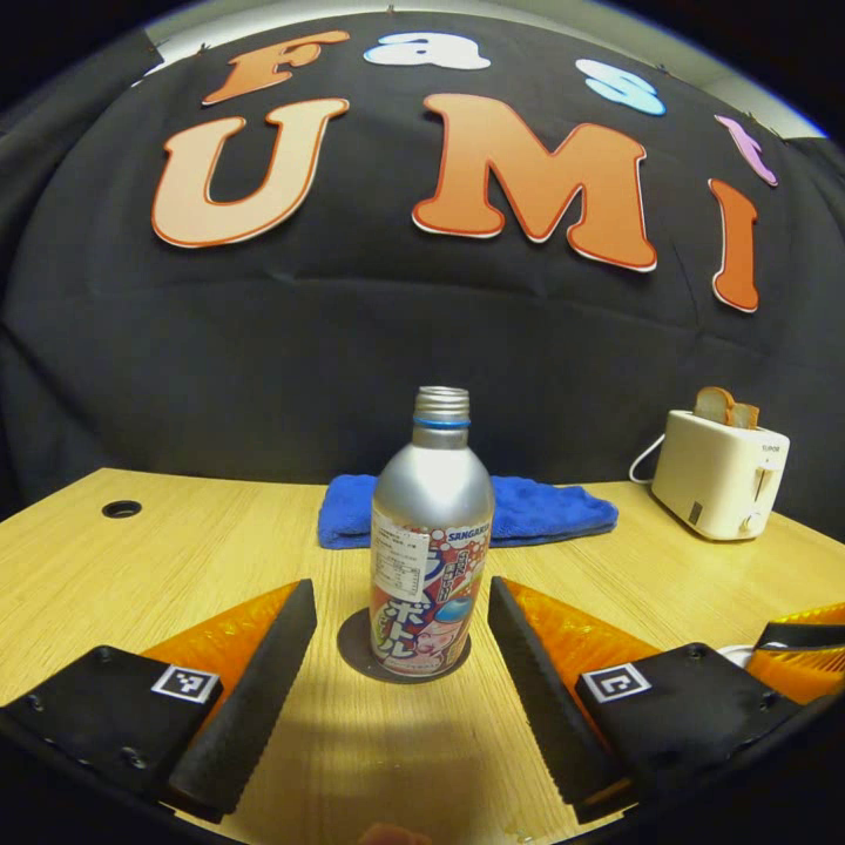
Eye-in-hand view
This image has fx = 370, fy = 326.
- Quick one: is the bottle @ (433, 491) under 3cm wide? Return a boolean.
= false
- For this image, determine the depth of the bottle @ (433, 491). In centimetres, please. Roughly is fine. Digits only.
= 16
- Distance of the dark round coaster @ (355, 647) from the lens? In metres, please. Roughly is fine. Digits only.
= 0.21
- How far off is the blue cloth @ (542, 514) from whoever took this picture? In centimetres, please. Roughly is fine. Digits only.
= 39
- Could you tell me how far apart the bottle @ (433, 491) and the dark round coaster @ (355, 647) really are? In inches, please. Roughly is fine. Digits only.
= 6
